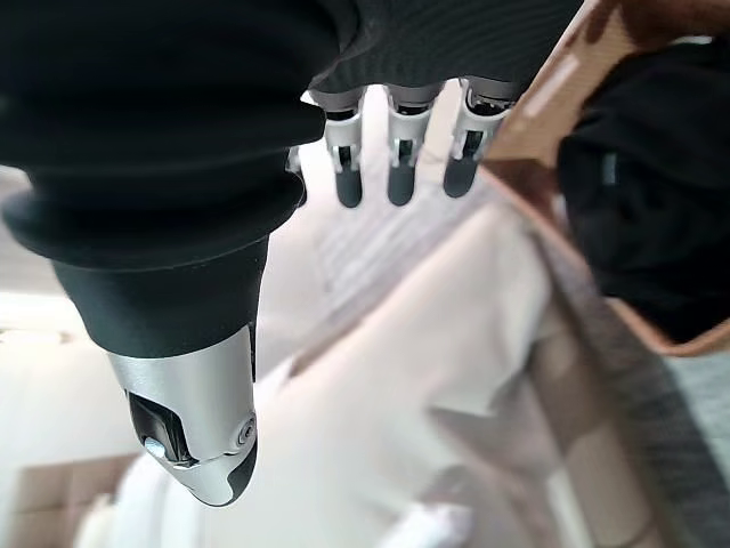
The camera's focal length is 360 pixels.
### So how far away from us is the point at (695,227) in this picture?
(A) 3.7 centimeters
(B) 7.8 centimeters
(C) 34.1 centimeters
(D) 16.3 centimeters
(C)

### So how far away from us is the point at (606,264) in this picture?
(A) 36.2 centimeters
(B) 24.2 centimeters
(A)

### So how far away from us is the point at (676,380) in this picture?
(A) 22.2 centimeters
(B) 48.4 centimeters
(B)

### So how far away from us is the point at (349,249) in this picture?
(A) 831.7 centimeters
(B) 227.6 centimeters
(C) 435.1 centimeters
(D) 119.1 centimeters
(D)

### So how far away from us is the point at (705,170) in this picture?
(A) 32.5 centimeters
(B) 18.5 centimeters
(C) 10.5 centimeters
(A)

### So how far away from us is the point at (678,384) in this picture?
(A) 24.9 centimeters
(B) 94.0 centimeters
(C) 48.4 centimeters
(C)

